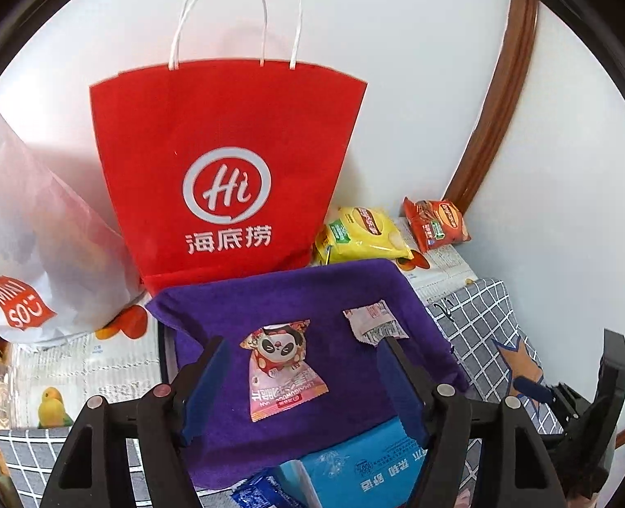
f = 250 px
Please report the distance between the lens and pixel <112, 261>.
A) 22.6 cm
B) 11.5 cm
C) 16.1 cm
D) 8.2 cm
A
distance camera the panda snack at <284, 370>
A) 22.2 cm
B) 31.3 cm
A
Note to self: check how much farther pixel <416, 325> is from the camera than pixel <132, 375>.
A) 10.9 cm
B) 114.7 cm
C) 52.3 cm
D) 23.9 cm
A
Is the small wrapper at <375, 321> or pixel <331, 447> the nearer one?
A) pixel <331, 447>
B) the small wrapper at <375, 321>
A
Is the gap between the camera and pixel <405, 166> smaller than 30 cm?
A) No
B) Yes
A
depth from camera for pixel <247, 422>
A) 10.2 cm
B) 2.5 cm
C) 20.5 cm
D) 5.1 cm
C
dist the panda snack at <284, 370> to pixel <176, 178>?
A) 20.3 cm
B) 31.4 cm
A
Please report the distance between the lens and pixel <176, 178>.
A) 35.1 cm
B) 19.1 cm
B
